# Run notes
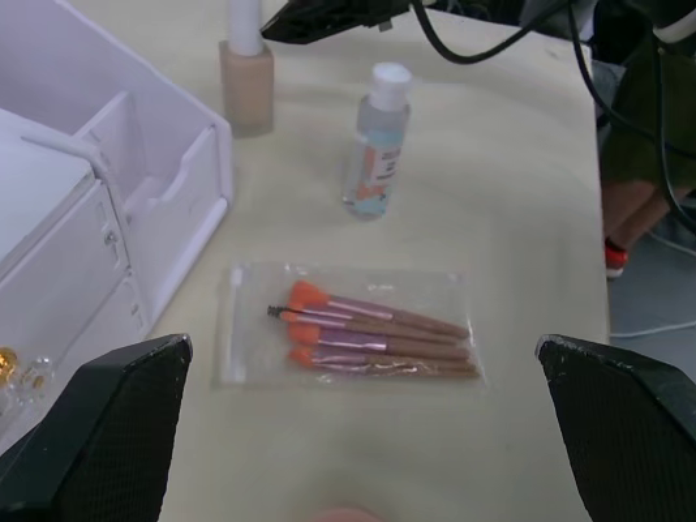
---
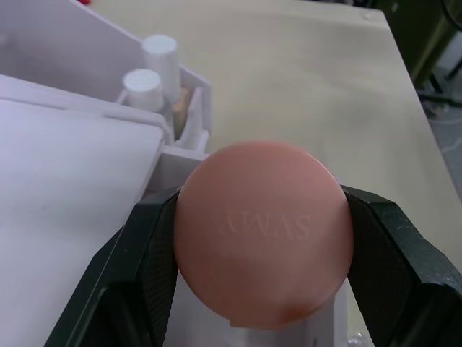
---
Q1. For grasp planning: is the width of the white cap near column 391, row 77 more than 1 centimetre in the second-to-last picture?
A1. yep

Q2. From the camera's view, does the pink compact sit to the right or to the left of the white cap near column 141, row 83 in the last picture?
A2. right

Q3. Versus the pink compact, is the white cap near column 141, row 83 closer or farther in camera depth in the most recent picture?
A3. farther

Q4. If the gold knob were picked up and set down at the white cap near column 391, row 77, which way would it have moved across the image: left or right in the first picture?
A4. right

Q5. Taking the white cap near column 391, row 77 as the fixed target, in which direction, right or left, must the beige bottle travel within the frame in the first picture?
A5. right

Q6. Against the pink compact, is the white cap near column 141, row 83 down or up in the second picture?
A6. up

